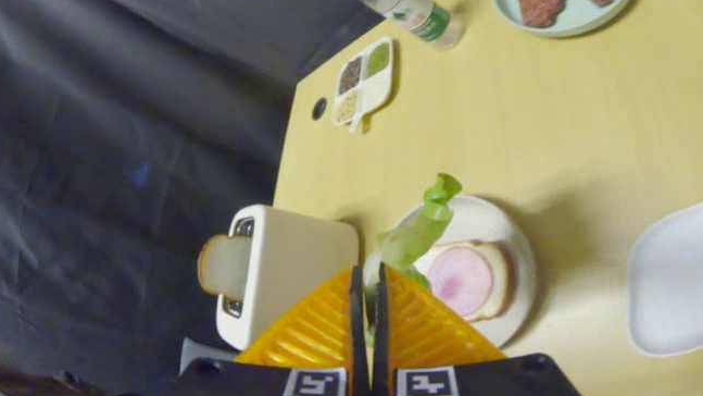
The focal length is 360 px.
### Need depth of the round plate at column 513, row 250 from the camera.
Somewhere near 12.6 in.

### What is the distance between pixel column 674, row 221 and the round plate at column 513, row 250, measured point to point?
Close to 6.3 in.

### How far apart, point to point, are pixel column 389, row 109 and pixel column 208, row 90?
They're about 23.0 in apart.

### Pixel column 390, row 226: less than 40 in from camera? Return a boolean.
true

